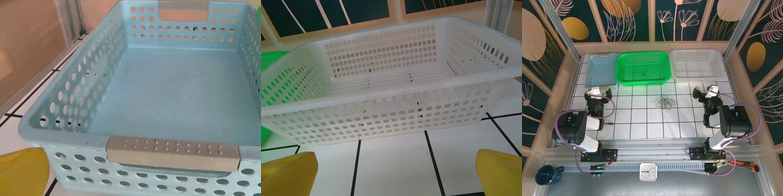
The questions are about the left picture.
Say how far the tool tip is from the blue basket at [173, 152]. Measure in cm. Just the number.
5.0
